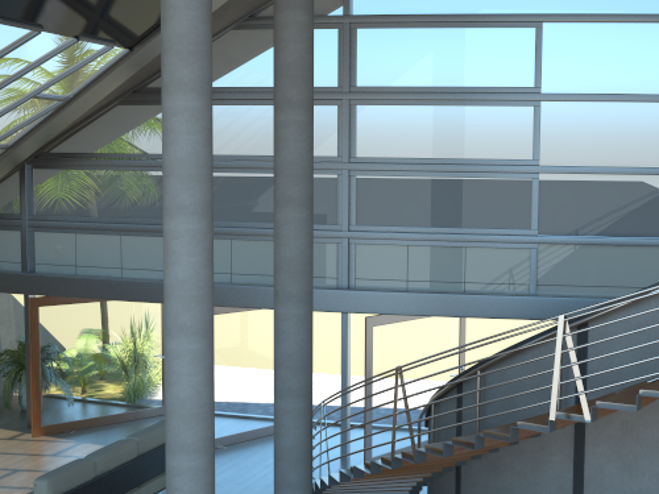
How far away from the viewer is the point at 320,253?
50.6 ft

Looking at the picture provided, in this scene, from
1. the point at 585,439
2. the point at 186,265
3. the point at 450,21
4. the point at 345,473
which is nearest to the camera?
the point at 186,265

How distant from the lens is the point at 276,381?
1144 centimetres

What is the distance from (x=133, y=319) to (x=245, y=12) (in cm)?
511

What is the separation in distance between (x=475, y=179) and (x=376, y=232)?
145 cm

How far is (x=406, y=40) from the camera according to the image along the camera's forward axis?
48.8 ft

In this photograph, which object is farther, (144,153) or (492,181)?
(144,153)

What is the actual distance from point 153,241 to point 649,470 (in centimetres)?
870

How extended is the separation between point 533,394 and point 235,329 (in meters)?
6.65

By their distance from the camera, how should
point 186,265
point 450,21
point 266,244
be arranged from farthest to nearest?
point 266,244 → point 450,21 → point 186,265

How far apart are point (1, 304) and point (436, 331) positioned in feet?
25.5

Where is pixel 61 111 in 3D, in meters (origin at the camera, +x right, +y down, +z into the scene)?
(-3.40, -1.72, 15.46)

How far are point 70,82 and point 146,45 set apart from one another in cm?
108

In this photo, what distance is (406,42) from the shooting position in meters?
14.9

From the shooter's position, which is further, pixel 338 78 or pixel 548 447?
pixel 338 78

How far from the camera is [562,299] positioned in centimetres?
1429

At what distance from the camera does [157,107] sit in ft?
53.1

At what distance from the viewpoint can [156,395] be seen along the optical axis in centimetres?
1817

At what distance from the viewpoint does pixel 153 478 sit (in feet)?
43.0

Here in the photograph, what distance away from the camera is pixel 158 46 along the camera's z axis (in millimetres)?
14758

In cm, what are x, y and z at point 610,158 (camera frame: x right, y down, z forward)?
(350, -110, 1433)

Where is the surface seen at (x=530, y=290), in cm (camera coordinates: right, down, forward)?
(254, 55, 1464)

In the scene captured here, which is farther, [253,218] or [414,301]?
[253,218]
